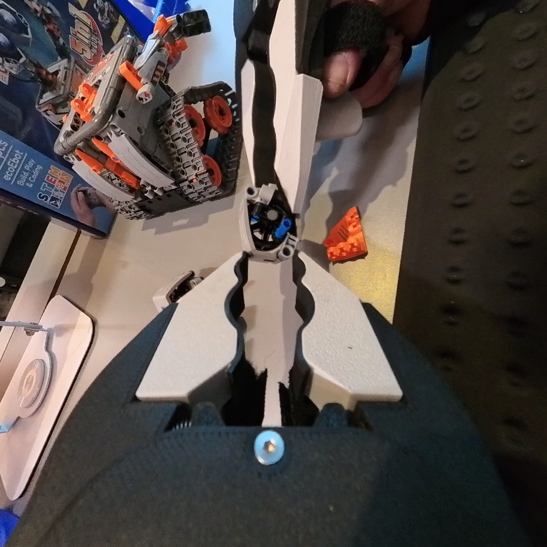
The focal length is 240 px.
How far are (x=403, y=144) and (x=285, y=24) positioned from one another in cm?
11.3

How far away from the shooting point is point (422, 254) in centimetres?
13.8

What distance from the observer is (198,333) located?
7.9cm

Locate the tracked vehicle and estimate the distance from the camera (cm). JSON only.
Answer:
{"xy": [157, 139], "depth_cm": 22.8}

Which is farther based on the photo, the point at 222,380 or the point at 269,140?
the point at 269,140

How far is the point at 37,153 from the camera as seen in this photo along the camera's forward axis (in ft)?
0.961

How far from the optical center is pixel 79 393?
0.283 meters

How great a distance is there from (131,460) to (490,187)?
0.603ft

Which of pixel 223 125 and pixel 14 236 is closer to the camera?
pixel 223 125

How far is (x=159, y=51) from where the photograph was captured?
0.212m

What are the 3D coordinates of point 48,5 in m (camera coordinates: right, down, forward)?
(-0.266, -0.314, 0.292)

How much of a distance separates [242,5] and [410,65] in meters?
0.138

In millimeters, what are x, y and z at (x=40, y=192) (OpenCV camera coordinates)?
(-287, -98, 298)

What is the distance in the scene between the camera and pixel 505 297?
0.373ft

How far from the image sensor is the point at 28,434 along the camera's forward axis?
0.302 metres

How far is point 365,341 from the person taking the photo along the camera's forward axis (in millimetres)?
77

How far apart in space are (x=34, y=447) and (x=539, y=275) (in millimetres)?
493

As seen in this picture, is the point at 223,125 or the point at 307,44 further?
the point at 223,125
